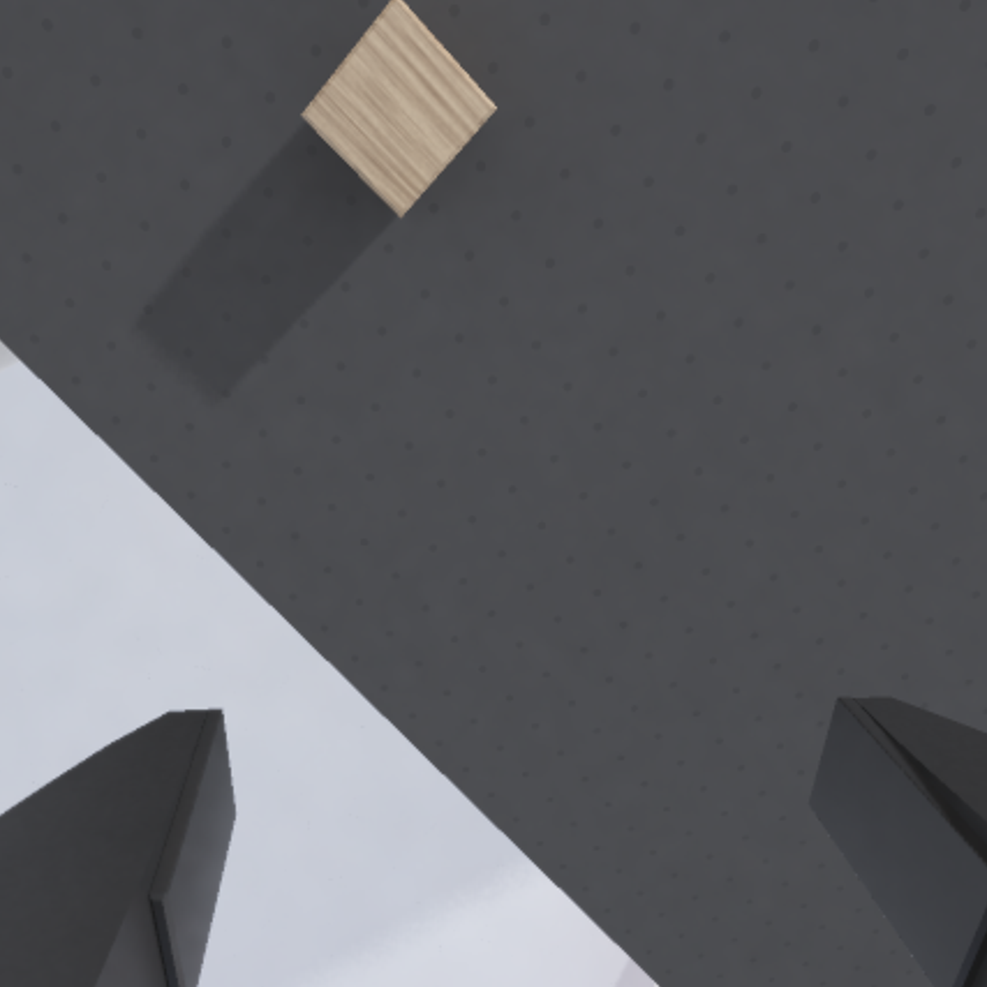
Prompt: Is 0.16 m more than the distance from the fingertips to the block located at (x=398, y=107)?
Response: yes

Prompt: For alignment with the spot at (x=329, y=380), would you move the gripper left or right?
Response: The answer is left.

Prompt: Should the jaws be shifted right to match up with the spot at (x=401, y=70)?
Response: no

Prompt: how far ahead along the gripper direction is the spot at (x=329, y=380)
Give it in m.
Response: Roughly 0.093 m.

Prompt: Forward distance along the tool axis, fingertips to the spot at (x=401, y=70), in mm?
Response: Around 69 mm to go.

